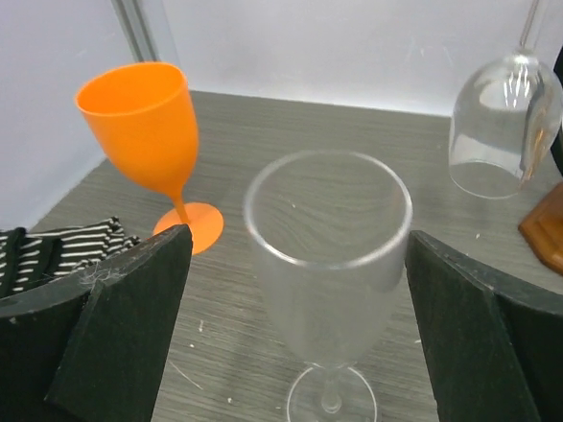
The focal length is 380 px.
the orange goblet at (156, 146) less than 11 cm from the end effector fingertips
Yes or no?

No.

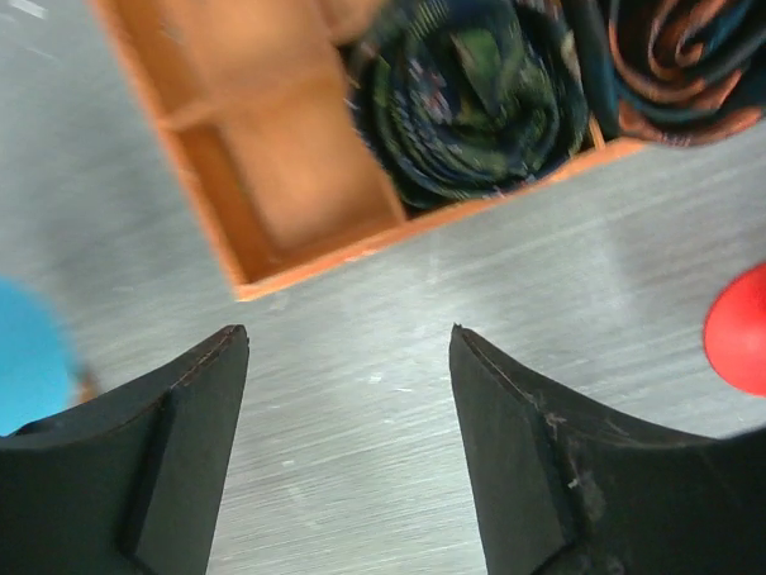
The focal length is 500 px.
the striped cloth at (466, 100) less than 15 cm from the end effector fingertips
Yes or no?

Yes.

